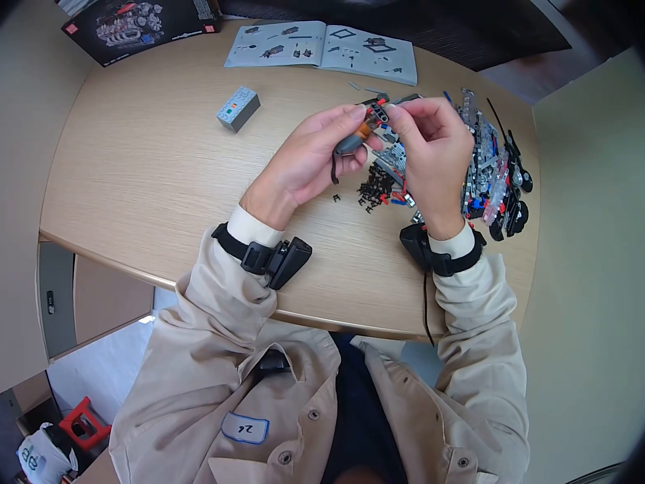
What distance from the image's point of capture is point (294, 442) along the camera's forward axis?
13.8 centimetres

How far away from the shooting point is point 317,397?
22.1 cm

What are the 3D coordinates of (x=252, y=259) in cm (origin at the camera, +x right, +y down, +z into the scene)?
(-7.6, 1.9, 26.3)

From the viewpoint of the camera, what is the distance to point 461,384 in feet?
0.775

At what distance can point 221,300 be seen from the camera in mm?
262

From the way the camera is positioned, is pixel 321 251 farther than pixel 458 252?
Yes

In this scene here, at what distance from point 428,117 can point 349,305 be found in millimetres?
274

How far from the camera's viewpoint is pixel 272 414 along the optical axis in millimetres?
200

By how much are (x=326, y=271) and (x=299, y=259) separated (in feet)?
0.221

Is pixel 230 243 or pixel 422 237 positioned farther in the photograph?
pixel 422 237

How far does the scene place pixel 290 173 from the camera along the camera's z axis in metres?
0.231

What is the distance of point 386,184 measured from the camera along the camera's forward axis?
1.180ft

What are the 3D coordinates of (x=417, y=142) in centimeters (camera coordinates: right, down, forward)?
(9.0, -9.3, 20.6)

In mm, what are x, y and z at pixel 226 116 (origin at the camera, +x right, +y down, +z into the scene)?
(-139, -186, 310)

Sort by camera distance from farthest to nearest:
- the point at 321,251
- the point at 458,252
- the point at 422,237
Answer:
the point at 321,251 > the point at 422,237 > the point at 458,252

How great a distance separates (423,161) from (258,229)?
0.180 metres

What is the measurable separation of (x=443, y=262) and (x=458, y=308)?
0.074 m

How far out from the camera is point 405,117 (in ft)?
0.668

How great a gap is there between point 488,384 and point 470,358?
0.193 ft

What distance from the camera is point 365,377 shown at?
315 millimetres

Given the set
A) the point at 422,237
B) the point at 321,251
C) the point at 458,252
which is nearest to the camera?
the point at 458,252

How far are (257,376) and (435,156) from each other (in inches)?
13.40
